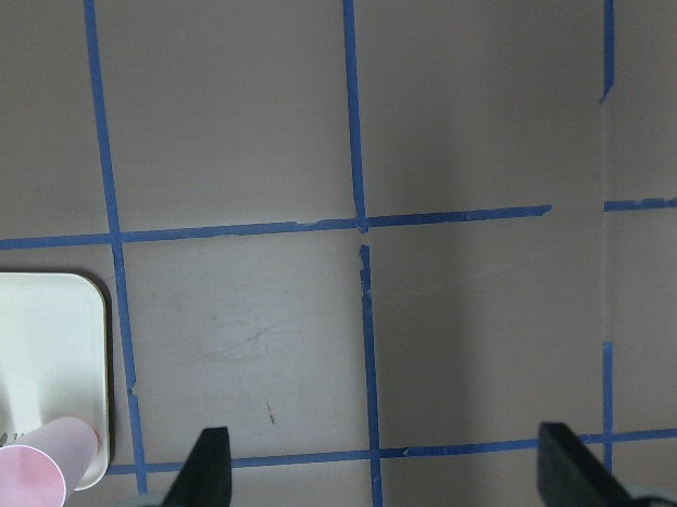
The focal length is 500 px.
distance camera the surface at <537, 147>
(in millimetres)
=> 484mm
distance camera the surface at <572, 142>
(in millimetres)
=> 484mm
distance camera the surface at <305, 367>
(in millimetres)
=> 510mm
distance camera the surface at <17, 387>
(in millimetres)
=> 507mm
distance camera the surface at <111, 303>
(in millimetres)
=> 500mm
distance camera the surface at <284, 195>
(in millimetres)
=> 488mm
